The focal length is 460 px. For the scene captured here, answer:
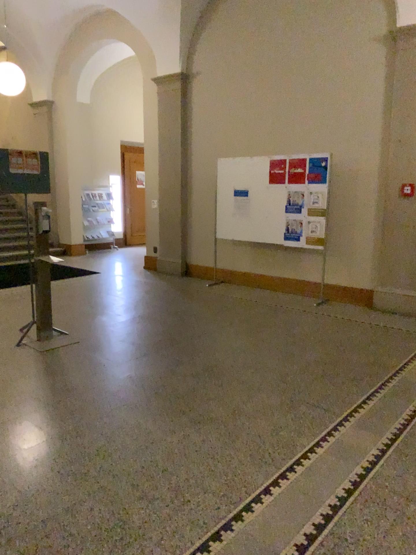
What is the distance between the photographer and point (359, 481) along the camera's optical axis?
2.34 meters

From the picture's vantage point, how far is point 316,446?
2.64 m

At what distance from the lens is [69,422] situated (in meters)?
2.87

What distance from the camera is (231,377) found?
361 cm

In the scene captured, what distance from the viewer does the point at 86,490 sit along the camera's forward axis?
2242mm

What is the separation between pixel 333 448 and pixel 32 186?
3.52 m

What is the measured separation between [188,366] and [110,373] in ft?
2.09

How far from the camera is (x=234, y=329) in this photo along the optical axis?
4.78 meters

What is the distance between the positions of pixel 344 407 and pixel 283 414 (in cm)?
43

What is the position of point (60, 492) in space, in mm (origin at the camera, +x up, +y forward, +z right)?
(-1065, 2221, -707)

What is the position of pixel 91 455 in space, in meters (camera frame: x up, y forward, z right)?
(-1.01, 2.53, -0.64)

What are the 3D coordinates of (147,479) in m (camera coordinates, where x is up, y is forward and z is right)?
(-1.05, 2.33, -0.30)

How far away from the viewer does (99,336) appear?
450cm

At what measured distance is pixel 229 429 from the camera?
2822 mm

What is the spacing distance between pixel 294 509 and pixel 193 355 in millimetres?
2052

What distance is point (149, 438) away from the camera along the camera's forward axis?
271 cm

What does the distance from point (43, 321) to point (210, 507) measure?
2.68 m
